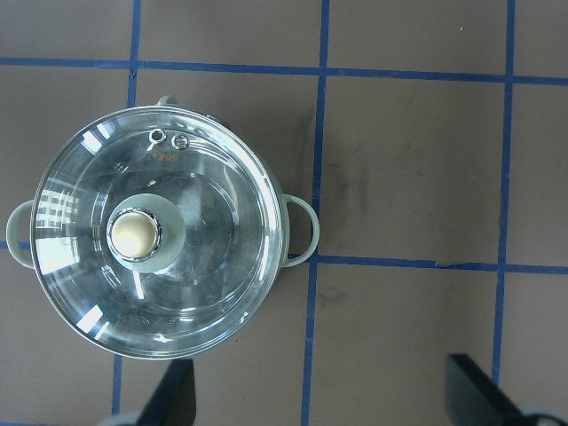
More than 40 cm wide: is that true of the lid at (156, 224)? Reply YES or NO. NO.
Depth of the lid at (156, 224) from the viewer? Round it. Close to 33 cm.
